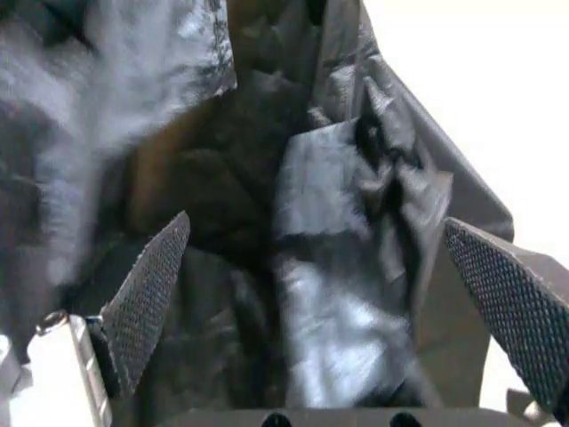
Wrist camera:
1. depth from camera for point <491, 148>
21.1 centimetres
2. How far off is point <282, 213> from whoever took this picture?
21.4 centimetres
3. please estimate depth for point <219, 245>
22.2 centimetres
